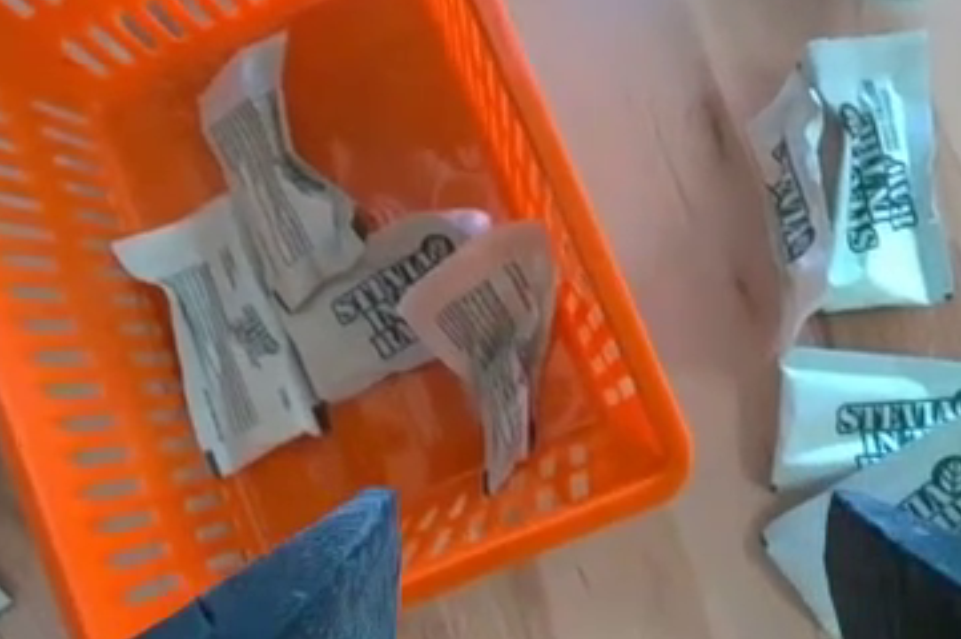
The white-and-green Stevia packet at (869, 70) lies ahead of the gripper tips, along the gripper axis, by 11.0 centimetres.
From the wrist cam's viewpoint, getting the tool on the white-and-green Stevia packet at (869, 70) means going up.
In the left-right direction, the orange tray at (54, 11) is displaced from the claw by 11.6 centimetres to the left.
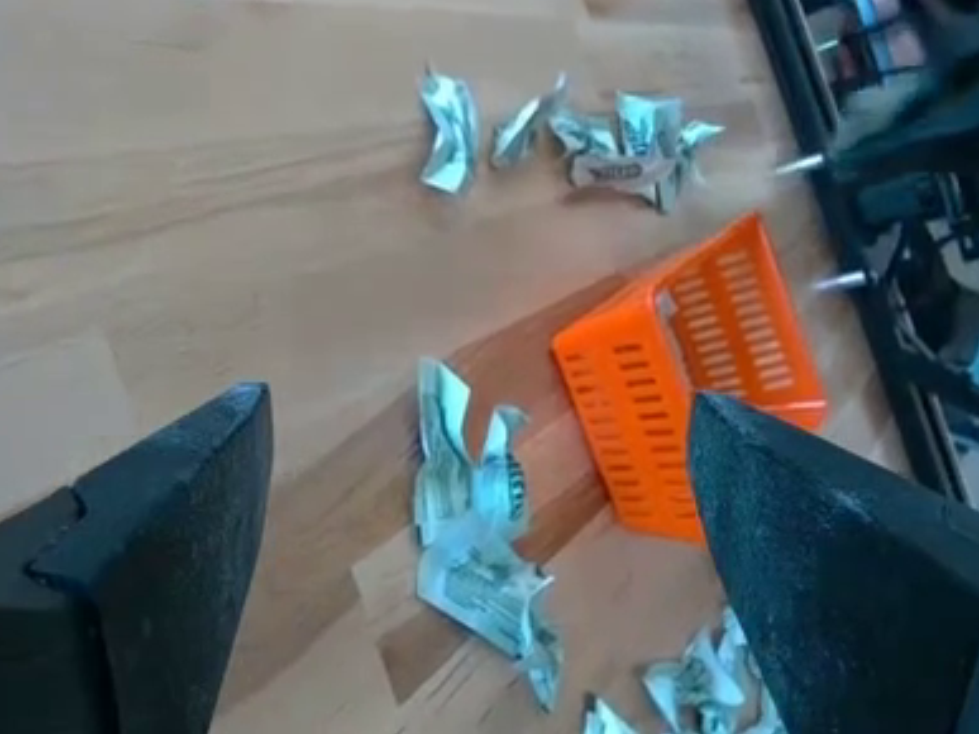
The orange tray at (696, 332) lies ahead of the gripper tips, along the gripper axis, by 30.9 centimetres.
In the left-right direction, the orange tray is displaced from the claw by 13.8 centimetres to the right.
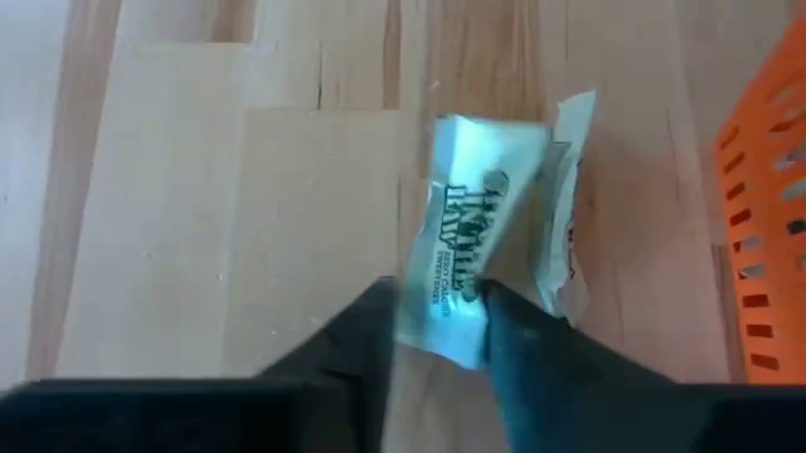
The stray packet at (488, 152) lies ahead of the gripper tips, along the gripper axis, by 1.6 centimetres.
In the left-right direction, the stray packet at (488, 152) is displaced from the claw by 1.2 centimetres to the right.
